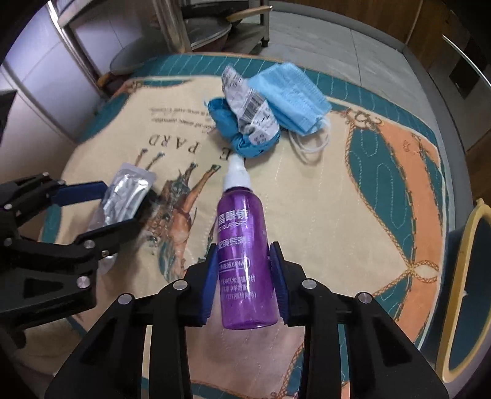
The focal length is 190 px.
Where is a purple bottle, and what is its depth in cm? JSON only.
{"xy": [248, 298], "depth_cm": 8.9}
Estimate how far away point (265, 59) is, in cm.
20.6
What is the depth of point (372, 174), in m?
0.149
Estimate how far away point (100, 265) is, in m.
0.116
